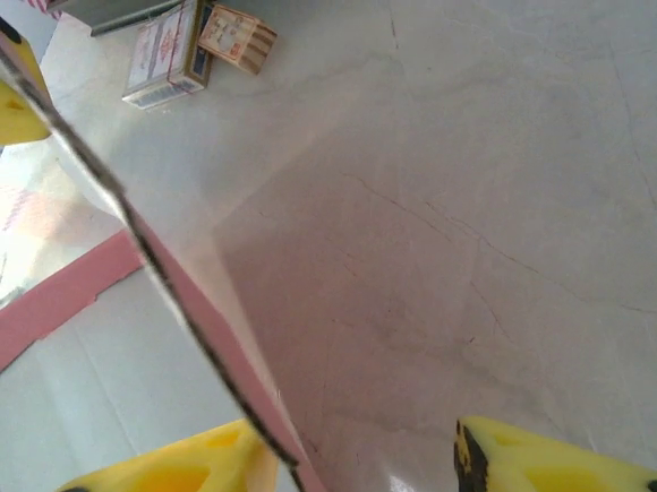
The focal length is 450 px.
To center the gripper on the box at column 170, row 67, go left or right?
left

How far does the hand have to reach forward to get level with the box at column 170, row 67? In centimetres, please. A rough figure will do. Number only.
27

